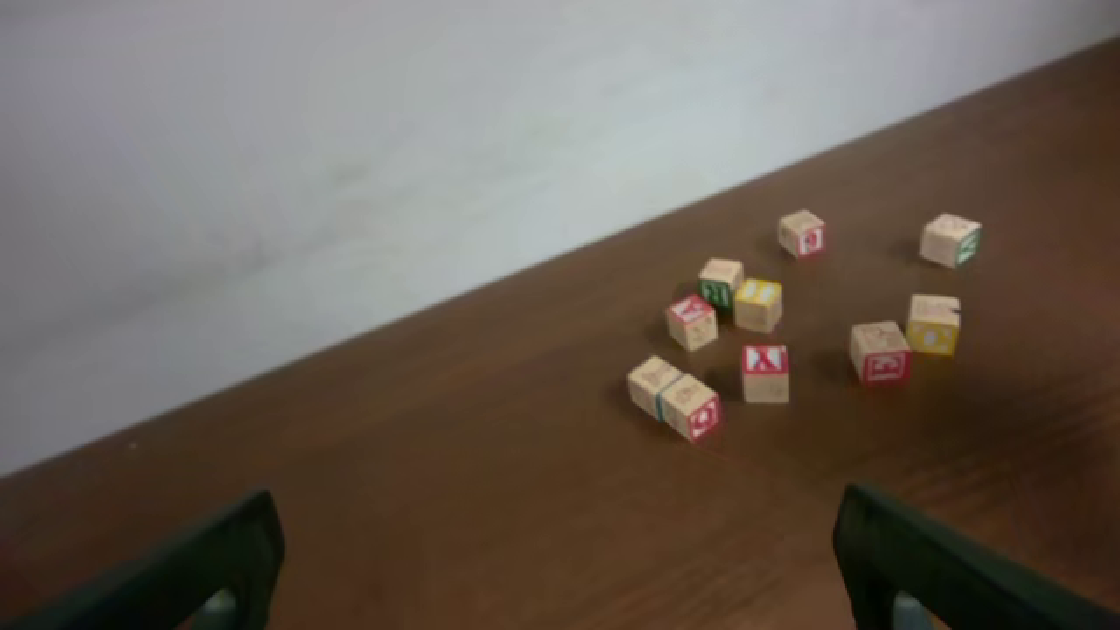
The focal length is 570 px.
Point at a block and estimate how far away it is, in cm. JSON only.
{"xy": [951, 235], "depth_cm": 46.5}
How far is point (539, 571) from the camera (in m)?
0.362
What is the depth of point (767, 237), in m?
0.579
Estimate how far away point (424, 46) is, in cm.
50.1
